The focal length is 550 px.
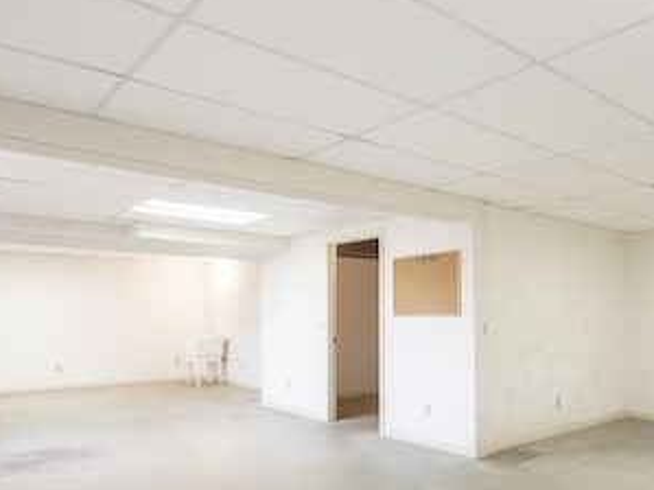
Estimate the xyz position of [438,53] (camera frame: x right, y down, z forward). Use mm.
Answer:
(456, -730, 2201)

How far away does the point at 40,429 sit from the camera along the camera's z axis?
6.80 meters

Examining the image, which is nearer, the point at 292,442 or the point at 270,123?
the point at 270,123

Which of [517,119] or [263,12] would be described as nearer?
[263,12]

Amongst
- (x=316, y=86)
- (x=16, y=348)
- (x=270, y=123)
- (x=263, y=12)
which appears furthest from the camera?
(x=16, y=348)

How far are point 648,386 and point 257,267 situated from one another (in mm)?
6709

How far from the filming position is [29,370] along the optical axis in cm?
1013

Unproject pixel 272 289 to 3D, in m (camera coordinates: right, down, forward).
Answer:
(-0.69, 0.69, 8.19)

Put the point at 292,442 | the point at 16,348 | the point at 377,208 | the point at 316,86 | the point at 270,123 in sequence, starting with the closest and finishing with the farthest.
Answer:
the point at 316,86 → the point at 270,123 → the point at 377,208 → the point at 292,442 → the point at 16,348

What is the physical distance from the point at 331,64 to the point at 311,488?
3.09 meters

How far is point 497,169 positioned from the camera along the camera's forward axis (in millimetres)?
3790

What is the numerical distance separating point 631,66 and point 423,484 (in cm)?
320

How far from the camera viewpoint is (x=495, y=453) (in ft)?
15.6

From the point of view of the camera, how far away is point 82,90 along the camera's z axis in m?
2.78

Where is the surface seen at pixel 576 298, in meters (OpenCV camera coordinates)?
(2.81, 0.60, 5.74)

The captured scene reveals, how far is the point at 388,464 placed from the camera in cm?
462

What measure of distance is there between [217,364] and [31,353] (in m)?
2.93

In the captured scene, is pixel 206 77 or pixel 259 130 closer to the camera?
pixel 206 77

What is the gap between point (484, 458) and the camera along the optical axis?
4.62 m

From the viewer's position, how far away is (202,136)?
3356 millimetres

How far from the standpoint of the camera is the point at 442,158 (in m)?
3.58

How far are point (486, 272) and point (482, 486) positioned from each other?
195 centimetres

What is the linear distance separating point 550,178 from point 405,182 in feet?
3.57
